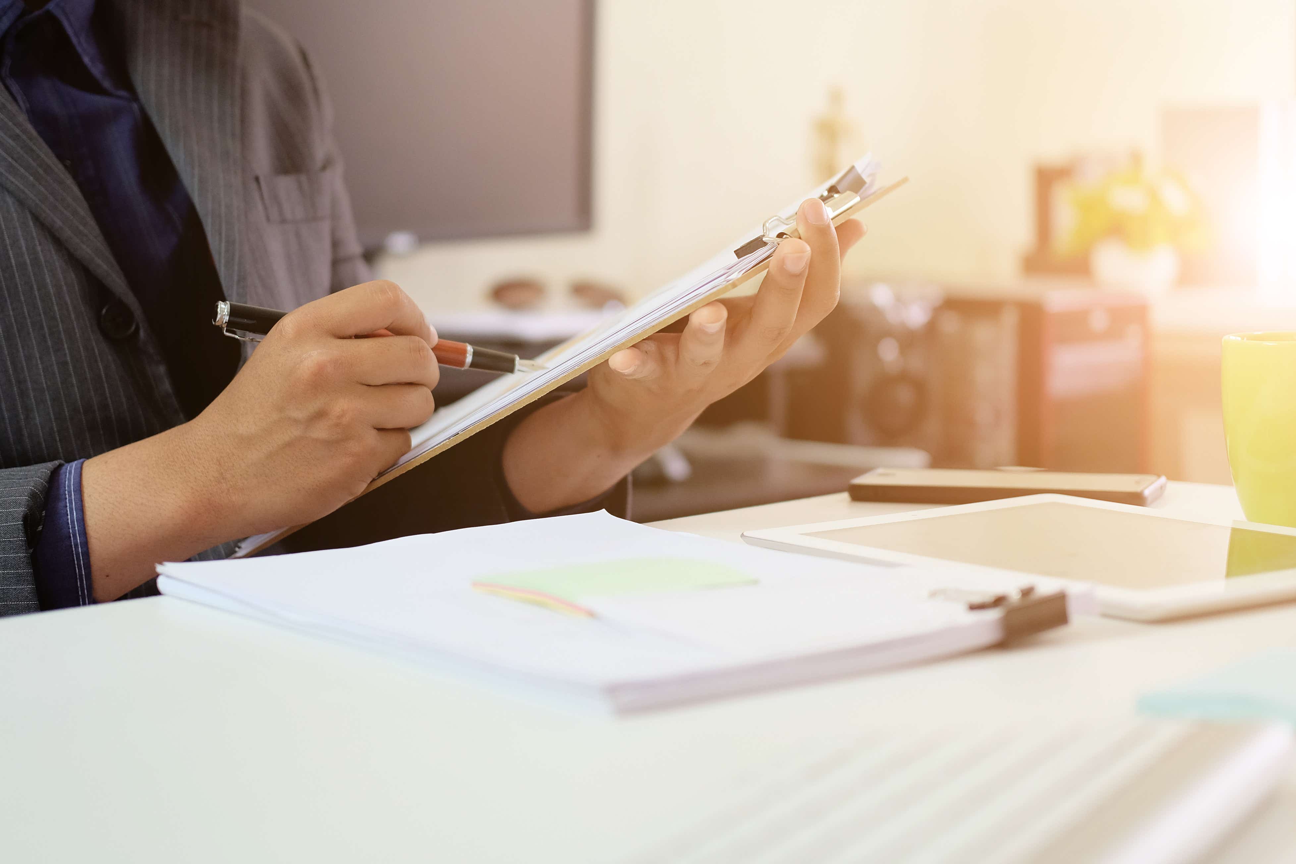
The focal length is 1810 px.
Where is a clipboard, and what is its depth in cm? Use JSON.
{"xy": [625, 336], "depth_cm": 66.4}
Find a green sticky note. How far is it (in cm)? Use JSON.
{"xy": [618, 576], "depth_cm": 56.7}
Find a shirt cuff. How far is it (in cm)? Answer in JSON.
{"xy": [62, 544], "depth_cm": 74.0}
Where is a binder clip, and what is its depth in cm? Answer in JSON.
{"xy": [1014, 608], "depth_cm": 53.0}
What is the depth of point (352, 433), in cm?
75.2
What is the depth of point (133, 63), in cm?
98.8
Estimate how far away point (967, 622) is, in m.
0.524
